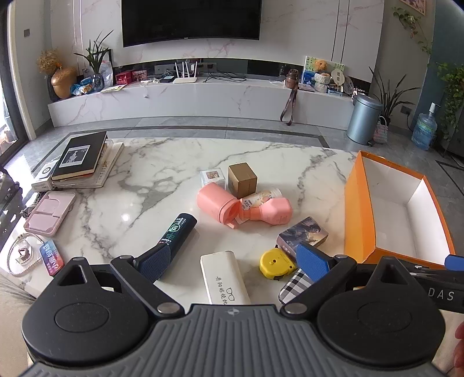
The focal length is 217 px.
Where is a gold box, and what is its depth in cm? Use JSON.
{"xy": [242, 180], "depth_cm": 43.5}
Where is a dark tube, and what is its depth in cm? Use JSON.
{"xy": [177, 231], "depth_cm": 36.2}
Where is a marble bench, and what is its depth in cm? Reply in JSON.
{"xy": [162, 162], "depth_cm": 57.2}
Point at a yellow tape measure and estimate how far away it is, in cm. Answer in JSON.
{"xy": [274, 261], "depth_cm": 33.9}
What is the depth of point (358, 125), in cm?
155.0
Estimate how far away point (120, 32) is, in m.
1.37
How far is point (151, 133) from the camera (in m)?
1.56
